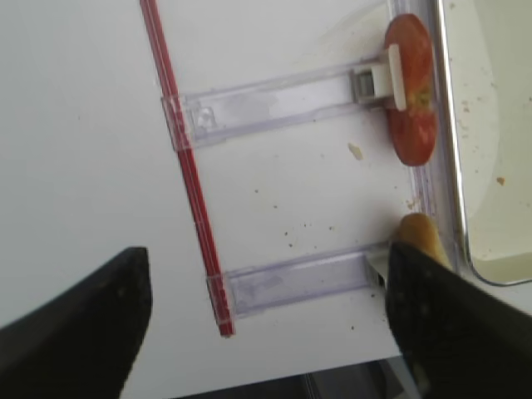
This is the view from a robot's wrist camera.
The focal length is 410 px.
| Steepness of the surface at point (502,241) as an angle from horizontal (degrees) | 0 |
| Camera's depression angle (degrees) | 76 |
